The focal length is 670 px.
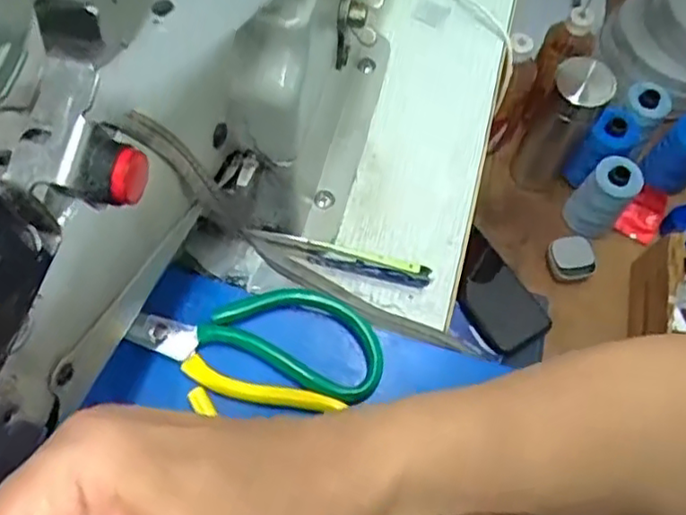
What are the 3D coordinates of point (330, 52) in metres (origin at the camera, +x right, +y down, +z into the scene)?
(-0.007, -0.118, 0.383)

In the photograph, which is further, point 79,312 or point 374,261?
point 374,261

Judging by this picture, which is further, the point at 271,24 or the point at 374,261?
the point at 374,261

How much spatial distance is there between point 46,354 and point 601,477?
0.222m

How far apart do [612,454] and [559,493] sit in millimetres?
28

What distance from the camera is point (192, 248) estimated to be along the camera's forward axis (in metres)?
0.417

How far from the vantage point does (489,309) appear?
2.801 ft

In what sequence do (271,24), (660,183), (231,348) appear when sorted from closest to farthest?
(271,24)
(231,348)
(660,183)

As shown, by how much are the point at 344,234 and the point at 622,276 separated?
58.0 cm

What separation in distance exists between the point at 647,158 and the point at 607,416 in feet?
2.133

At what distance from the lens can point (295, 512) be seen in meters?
0.205

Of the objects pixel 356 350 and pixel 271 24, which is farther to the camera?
pixel 356 350

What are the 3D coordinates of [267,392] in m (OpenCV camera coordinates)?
(-0.041, 0.074, 0.366)

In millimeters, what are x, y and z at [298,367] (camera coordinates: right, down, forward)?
(-25, 61, 372)

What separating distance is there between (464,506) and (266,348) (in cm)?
15.8

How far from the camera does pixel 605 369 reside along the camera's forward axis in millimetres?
289

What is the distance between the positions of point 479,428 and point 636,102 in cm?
65.7

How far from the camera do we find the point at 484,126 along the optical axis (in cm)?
50.4

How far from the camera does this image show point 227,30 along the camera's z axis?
0.290 meters

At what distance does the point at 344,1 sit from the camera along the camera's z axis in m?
0.355

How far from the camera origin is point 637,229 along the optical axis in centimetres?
86.6

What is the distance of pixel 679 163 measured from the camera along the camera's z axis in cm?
82.3

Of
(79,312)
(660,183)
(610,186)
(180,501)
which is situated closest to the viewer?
(180,501)
